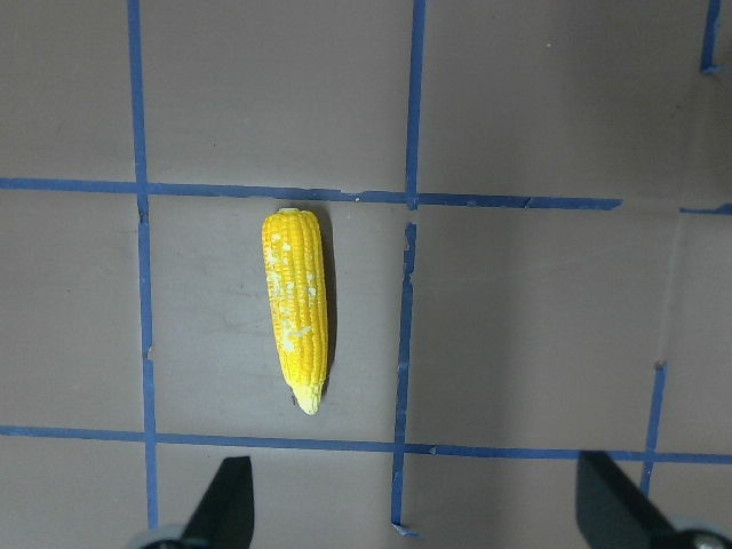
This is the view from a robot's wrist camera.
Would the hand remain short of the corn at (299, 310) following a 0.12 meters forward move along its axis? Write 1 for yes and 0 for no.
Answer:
1
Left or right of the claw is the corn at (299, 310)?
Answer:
Left
